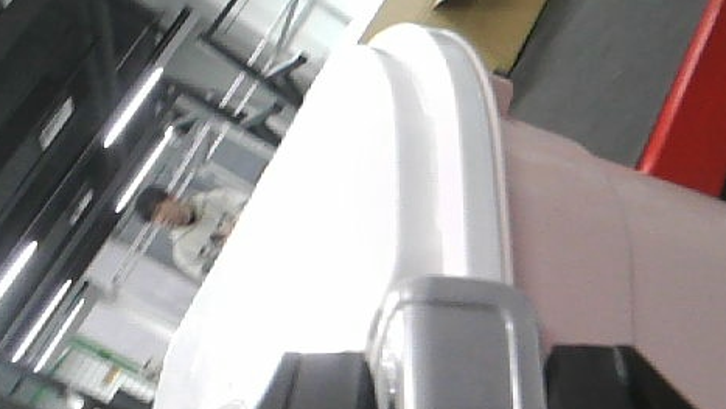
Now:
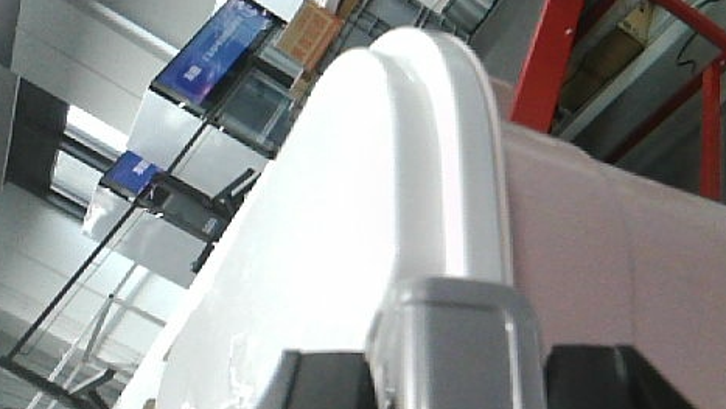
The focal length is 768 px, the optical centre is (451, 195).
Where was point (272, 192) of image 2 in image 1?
[271, 188]
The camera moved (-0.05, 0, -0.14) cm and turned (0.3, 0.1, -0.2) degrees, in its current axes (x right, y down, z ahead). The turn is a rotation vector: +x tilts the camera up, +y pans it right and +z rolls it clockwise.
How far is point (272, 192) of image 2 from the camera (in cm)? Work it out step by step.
Same point in image 1: (271, 188)
Lens distortion: small
Corrected for the turn = (271, 188) rotated by (-0.3, -0.1, 0.2) degrees = (270, 191)
Parallax in x = 270 - 272 = -2 px, too small to triangulate
Estimated depth ≈ 29.5 cm
